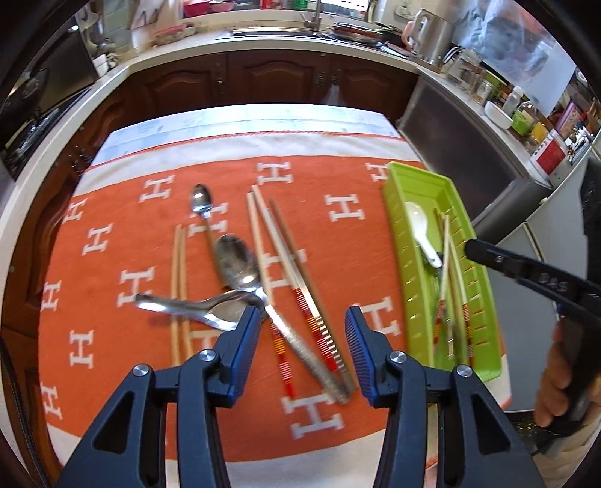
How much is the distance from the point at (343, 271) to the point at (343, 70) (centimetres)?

80.1 centimetres

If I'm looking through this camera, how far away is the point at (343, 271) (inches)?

9.9 inches

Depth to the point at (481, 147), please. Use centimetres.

47.8 centimetres

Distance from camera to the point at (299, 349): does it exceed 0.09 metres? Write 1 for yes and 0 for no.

1

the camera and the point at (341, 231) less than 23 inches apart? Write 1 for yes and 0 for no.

1

